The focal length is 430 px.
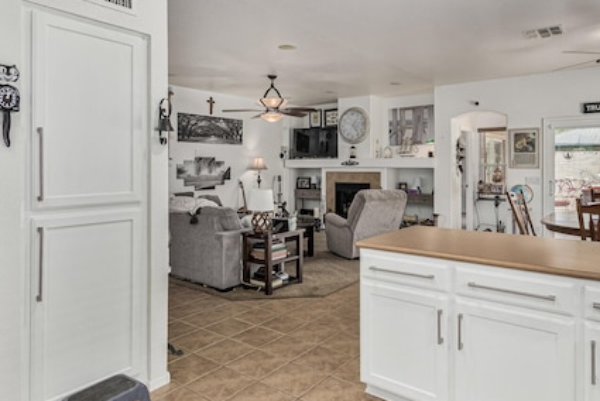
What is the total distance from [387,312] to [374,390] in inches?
20.0

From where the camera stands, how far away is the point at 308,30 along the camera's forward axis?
14.4ft

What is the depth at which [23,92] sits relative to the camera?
2.01 m

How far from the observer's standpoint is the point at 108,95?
2339mm

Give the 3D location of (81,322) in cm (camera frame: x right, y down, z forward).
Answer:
(-115, 64, 233)

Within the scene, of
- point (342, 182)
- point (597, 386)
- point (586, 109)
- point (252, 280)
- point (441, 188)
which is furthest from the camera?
point (342, 182)

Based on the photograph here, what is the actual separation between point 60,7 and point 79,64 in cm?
28

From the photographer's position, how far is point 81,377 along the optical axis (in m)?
2.37

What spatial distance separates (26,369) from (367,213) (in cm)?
437

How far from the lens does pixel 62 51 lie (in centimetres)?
214

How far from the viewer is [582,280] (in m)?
1.83

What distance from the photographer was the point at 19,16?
6.45ft

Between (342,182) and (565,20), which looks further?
(342,182)

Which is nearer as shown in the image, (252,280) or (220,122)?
(252,280)

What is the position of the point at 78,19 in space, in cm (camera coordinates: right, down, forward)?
(-116, -96, 219)

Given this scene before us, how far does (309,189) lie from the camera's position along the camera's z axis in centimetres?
997

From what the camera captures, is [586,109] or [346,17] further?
[586,109]

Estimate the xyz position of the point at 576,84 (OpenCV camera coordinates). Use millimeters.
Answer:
(4058, -1716, 6098)

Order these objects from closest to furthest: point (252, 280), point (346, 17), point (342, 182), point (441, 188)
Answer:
point (346, 17), point (252, 280), point (441, 188), point (342, 182)

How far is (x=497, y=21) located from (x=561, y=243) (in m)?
2.61

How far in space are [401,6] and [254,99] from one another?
5.58m

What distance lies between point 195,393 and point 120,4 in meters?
2.30

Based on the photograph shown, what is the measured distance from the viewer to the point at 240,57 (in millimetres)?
5514
